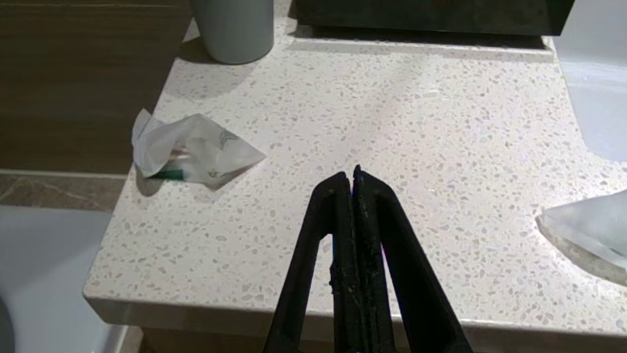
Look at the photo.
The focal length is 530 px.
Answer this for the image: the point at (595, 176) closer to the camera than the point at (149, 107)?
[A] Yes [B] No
[A] Yes
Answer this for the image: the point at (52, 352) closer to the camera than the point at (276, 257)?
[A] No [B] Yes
[A] No
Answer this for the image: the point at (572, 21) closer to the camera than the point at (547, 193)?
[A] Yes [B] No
[B] No
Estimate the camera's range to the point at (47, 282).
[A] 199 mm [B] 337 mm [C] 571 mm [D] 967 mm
[C] 571 mm
